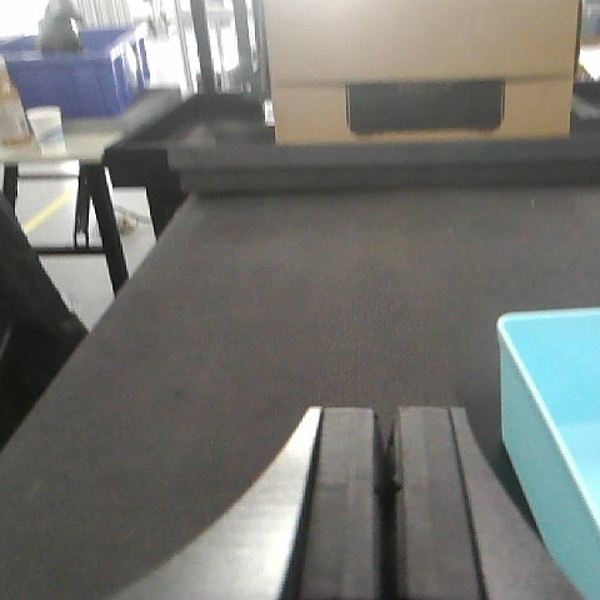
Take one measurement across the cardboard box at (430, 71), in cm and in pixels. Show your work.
Real span ≈ 44.9 cm
Opposite edges: (270, 71), (573, 71)
Span in the image = 573 - 270 = 303 px
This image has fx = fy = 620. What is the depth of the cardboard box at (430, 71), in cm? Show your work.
Depth = focal length × real span / span in the image = 620 × 44.9 / 303 = 91.9 cm
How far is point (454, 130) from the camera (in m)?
0.963
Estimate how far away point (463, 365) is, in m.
0.570
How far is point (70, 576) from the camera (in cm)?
38.9
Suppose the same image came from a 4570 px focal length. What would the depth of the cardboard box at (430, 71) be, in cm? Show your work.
Depth = focal length × real span / span in the image = 4570 × 44.9 / 303 = 677.2 cm
